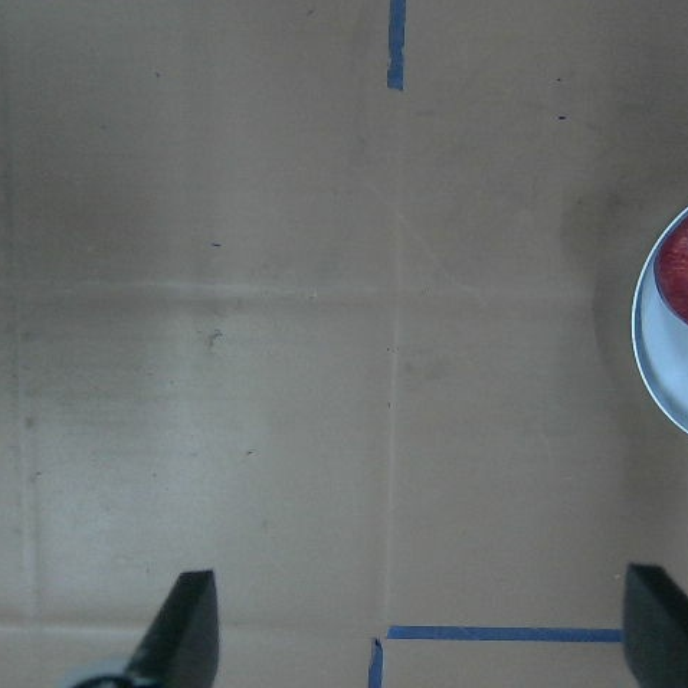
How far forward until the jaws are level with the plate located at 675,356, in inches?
For the fingertips to be even with the plate located at 675,356, the arm must advance 11.3in.
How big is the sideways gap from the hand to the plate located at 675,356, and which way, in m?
The arm's lateral step to align the jaws with the plate located at 675,356 is 0.190m right.
